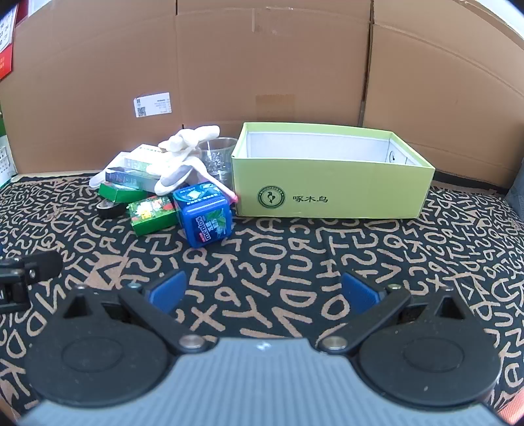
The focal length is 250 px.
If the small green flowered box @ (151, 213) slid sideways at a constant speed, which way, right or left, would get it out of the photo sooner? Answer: Left.
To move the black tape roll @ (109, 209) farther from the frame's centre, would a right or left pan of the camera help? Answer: Right.
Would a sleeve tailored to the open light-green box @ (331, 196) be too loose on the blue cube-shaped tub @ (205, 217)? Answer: Yes.
